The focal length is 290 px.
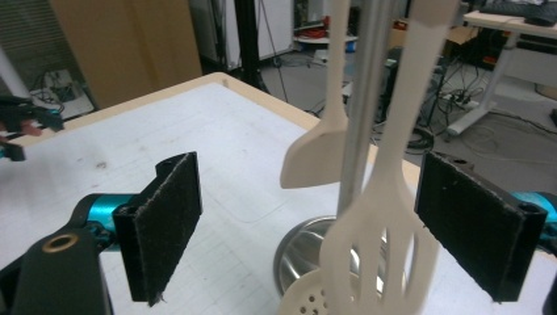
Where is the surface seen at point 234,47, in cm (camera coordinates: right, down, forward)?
(-32.8, -80.4, 210.3)

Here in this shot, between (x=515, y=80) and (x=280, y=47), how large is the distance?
186.7 cm

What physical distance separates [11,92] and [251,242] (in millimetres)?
2320

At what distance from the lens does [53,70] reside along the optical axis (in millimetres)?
2111

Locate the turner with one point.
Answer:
(384, 217)

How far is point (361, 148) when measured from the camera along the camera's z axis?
213mm

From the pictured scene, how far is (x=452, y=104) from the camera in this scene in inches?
73.26

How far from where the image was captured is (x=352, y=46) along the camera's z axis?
2.771 meters

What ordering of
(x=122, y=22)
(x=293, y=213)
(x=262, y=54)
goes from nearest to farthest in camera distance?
(x=293, y=213) < (x=122, y=22) < (x=262, y=54)

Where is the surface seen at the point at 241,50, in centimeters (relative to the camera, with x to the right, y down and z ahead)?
(-20.4, -57.2, 153.4)

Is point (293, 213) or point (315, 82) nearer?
point (293, 213)

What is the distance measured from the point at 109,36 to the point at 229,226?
1779 millimetres

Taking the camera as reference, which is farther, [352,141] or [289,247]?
[289,247]

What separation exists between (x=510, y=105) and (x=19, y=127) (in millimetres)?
2412

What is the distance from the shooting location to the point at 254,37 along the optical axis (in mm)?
1489

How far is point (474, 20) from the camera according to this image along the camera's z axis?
1222 millimetres

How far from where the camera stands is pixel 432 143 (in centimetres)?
156.0

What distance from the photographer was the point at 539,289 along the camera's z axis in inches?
11.82
